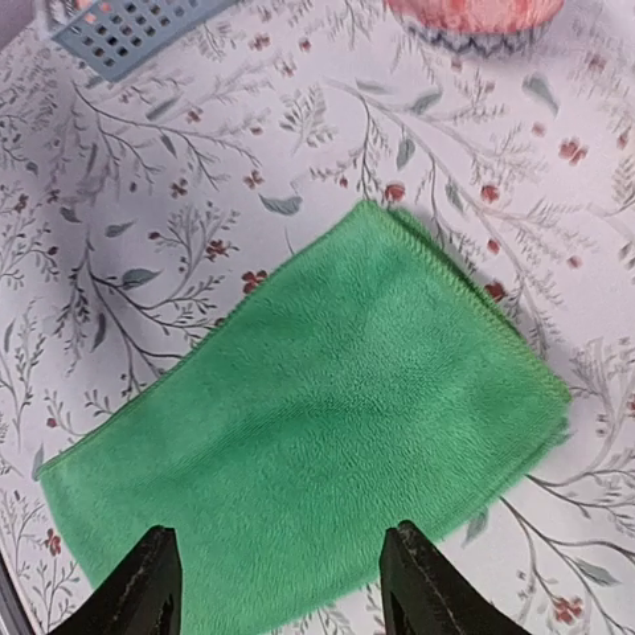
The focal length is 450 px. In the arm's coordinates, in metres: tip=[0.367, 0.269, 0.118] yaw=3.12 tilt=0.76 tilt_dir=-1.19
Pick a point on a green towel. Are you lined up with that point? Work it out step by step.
Green towel: pixel (368, 396)
Where the gripper would land, going straight down: (364, 482)
Offset right in the picture ≈ 0.003 m
Offset up in the picture ≈ 0.040 m
Picture right, in the arm's axes = (cos(yaw), sin(yaw)) = (cos(3.12), sin(3.12)) = (-1.000, 0.022)
Picture up, in the arm's axes = (-sin(yaw), cos(yaw)) = (-0.022, -1.000)
Move = offset right * picture right + offset up * picture up = 0.003 * (-1.000, 0.022) + 0.040 * (-0.022, -1.000) = (-0.004, -0.040) m
Target = tip + move = (0.367, 0.269) + (-0.004, -0.040) = (0.363, 0.229) m
Distance to move = sqrt((-0.004)^2 + (-0.040)^2) = 0.040 m
Lined up (within 0.02 m)? 0.040 >= 0.02, so no
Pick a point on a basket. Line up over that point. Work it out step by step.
Basket: pixel (115, 33)
Where the gripper would land, going straight down: (364, 482)
Offset right in the picture ≈ -0.167 m
Offset up in the picture ≈ 0.328 m
Picture right, in the arm's axes = (cos(yaw), sin(yaw)) = (cos(3.12), sin(3.12)) = (-1.000, 0.022)
Picture up, in the arm's axes = (-sin(yaw), cos(yaw)) = (-0.022, -1.000)
Move = offset right * picture right + offset up * picture up = -0.167 * (-1.000, 0.022) + 0.328 * (-0.022, -1.000) = (0.160, -0.332) m
Target = tip + move = (0.367, 0.269) + (0.160, -0.332) = (0.527, -0.063) m
Distance to move = sqrt(0.160^2 + (-0.332)^2) = 0.369 m
Already lined up (within 0.02 m)? 0.369 >= 0.02, so no
